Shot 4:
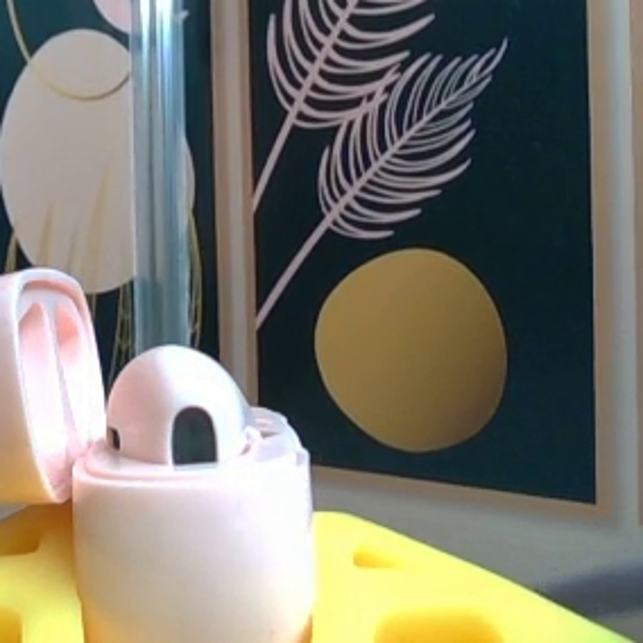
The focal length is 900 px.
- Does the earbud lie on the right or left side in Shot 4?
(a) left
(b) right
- (a) left
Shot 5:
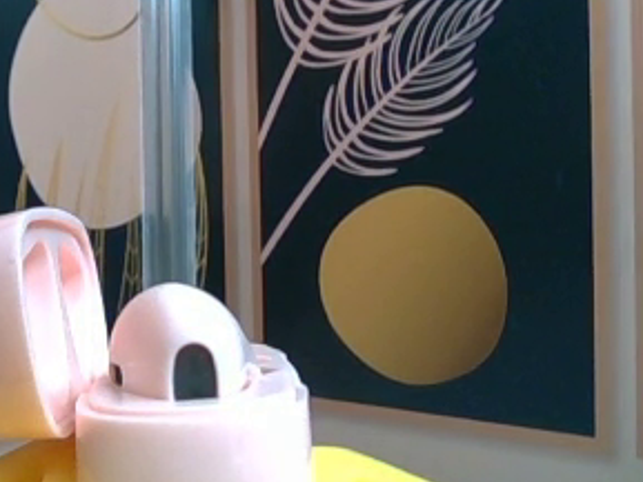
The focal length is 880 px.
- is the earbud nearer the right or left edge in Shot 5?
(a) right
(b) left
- (b) left
